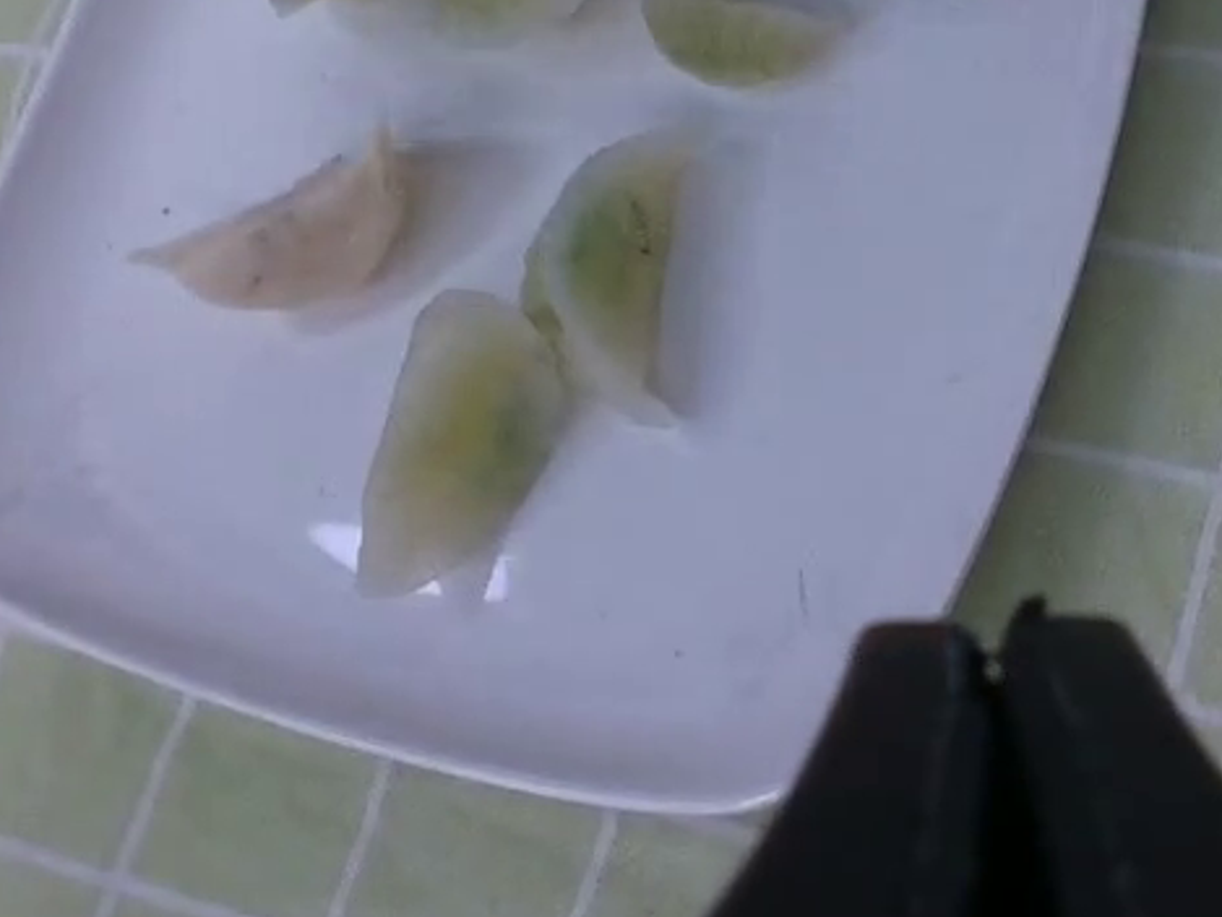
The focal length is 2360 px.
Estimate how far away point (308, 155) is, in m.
0.496
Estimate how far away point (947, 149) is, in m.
0.445
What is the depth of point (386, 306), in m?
0.475
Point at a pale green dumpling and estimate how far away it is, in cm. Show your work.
Position in the image: (462, 446)
Opposite edges: (426, 583), (511, 304)
Span in pixels = sqrt((511 - 426)^2 + (583 - 304)^2) = 292 px
Physical span: about 5.5 cm
Depth = focal length * physical span / span in pixels = 2360 * 5.5 / 292 = 44.5 cm
